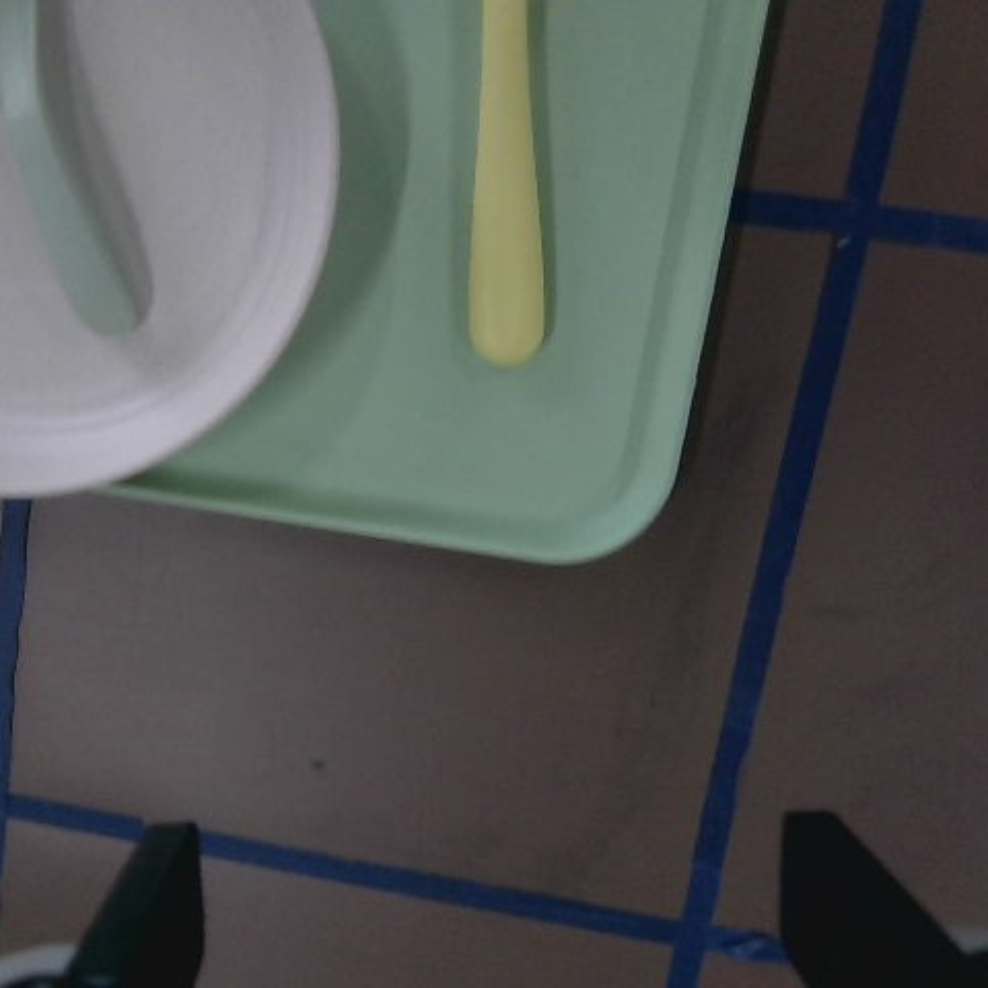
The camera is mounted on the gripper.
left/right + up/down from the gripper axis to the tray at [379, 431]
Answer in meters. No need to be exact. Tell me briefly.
It's 0.02m left and 0.06m up in the gripper's frame.
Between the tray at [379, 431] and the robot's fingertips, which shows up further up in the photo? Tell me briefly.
The tray at [379, 431] is further up in the photo.
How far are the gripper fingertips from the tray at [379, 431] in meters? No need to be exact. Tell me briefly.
Close to 0.16m.
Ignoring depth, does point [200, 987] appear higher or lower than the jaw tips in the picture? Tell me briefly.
In the picture, point [200, 987] appears lower than the jaw tips.
